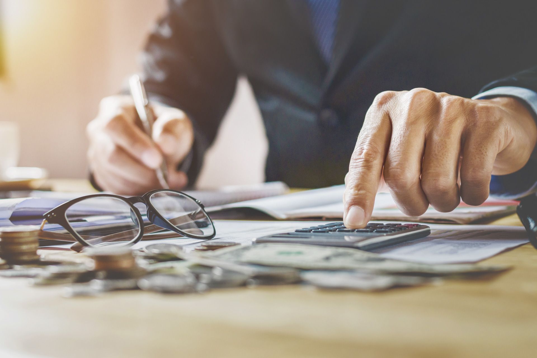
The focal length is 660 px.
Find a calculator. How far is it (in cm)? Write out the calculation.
Pixel: (352, 235)
Edge pixels: (254, 240), (429, 232)
Size in pixels = √((429 - 254)² + (240 - 232)²) = 175 px
True size ≈ 9.8 cm
Distance = focal length · true size / size in pixels = 660 · 9.8 / 175 = 37.0 cm
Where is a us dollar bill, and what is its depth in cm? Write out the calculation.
Pixel: (339, 260)
Edge pixels: (203, 254), (506, 269)
Size in pixels = √((506 - 203)² + (269 - 254)²) = 303 px
True size ≈ 14.5 cm
Distance = focal length · true size / size in pixels = 660 · 14.5 / 303 = 31.6 cm
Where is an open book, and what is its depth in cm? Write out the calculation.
Pixel: (335, 209)
Edge pixels: (206, 209), (513, 211)
Size in pixels = √((513 - 206)² + (211 - 209)²) = 307 px
True size ≈ 24.4 cm
Distance = focal length · true size / size in pixels = 660 · 24.4 / 307 = 52.5 cm
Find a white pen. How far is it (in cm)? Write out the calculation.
Pixel: (147, 120)
Edge pixels: (133, 74), (166, 188)
Size in pixels = √((166 - 133)² + (188 - 74)²) = 119 px
True size ≈ 12.5 cm
Distance = focal length · true size / size in pixels = 660 · 12.5 / 119 = 69.3 cm
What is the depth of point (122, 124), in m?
0.650
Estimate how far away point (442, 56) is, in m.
0.785
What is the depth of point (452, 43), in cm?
77.6
